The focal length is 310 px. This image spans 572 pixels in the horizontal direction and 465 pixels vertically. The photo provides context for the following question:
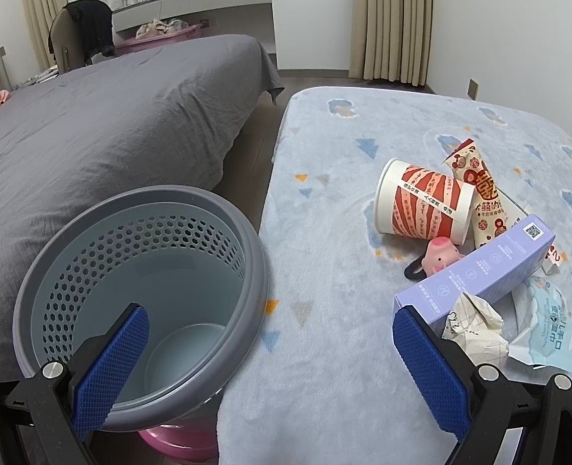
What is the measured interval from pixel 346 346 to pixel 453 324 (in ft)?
0.268

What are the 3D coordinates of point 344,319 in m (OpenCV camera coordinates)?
(0.046, 0.069, 0.232)

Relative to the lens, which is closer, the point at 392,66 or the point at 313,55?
the point at 392,66

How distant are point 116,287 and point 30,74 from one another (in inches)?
114.01

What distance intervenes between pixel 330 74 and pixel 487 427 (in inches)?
89.78

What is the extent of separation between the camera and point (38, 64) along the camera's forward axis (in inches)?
71.12

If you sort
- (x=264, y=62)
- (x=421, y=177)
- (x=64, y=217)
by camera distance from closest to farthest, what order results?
(x=421, y=177), (x=64, y=217), (x=264, y=62)

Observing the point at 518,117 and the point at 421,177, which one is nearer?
the point at 421,177

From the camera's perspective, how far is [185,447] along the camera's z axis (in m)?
0.386

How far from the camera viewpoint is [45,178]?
1.219 ft

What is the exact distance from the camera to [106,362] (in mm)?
74

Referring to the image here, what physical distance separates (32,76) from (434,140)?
314.2 centimetres

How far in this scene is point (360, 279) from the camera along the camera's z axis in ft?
0.846

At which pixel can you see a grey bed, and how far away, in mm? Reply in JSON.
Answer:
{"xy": [72, 147], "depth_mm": 437}

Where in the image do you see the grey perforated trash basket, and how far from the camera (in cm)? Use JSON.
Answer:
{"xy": [142, 287], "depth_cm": 40.0}

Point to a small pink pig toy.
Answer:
[443,259]

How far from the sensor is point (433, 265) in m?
0.226

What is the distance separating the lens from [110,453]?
53.2cm

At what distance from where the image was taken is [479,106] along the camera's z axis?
552 millimetres

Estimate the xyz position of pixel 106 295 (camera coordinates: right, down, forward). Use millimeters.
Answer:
(-243, 88, 357)
